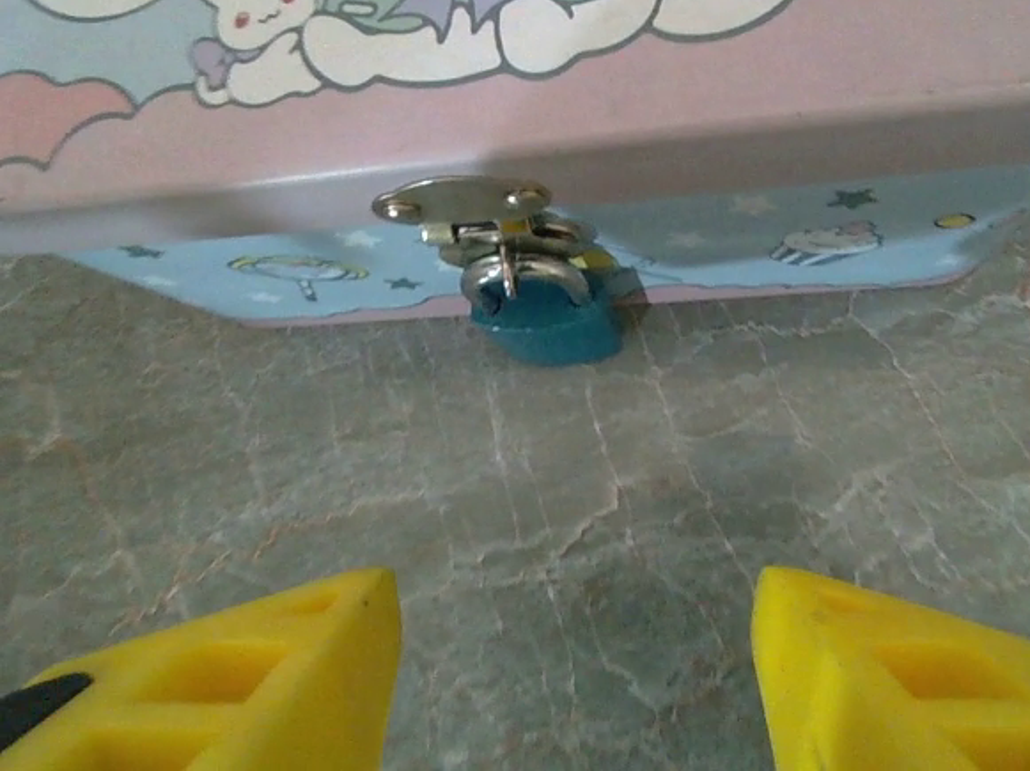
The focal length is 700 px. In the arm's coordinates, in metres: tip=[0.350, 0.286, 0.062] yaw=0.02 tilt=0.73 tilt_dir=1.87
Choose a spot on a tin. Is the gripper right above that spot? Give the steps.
Tin: at (532, 80)
Where the gripper would land: (630, 572)
Error right in the picture ≈ 0.003 m
Error up in the picture ≈ 0.058 m
Picture right, in the arm's axes = (cos(yaw), sin(yaw)) = (cos(0.02), sin(0.02)) = (1.000, 0.020)
Picture up, in the arm's axes = (-sin(yaw), cos(yaw)) = (-0.020, 1.000)
Move = error right × picture right + error up × picture up = 0.003 × (1.000, 0.020) + 0.058 × (-0.020, 1.000) = (0.002, 0.058) m
Target = tip + move = (0.350, 0.286) + (0.002, 0.058) = (0.352, 0.344) m
Length of the move = √(0.002² + 0.058²) = 0.058 m
Lined up (within 0.02 m)? 0.058 ≥ 0.02, so no
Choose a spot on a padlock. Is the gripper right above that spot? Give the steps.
Padlock: at (546, 325)
Where the gripper would land: (630, 572)
Error right in the picture ≈ -0.009 m
Error up in the picture ≈ 0.043 m
Picture right, in the arm's axes = (cos(yaw), sin(yaw)) = (cos(0.02), sin(0.02)) = (1.000, 0.020)
Picture up, in the arm's axes = (-sin(yaw), cos(yaw)) = (-0.020, 1.000)
Move = error right × picture right + error up × picture up = -0.009 × (1.000, 0.020) + 0.043 × (-0.020, 1.000) = (-0.010, 0.043) m
Target = tip + move = (0.350, 0.286) + (-0.010, 0.043) = (0.340, 0.329) m
Length of the move = √((-0.010)² + 0.043²) = 0.044 m
Lined up (within 0.02 m)? 0.044 ≥ 0.02, so no
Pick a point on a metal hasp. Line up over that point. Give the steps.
Metal hasp: at (465, 204)
Where the gripper would land: (630, 572)
Error right in the picture ≈ -0.008 m
Error up in the picture ≈ 0.049 m
Picture right, in the arm's axes = (cos(yaw), sin(yaw)) = (cos(0.02), sin(0.02)) = (1.000, 0.020)
Picture up, in the arm's axes = (-sin(yaw), cos(yaw)) = (-0.020, 1.000)
Move = error right × picture right + error up × picture up = -0.008 × (1.000, 0.020) + 0.049 × (-0.020, 1.000) = (-0.009, 0.049) m
Target = tip + move = (0.350, 0.286) + (-0.009, 0.049) = (0.341, 0.335) m
Length of the move = √((-0.009)² + 0.049²) = 0.050 m
Lined up to begin with (within 0.02 m)? 0.050 ≥ 0.02, so no
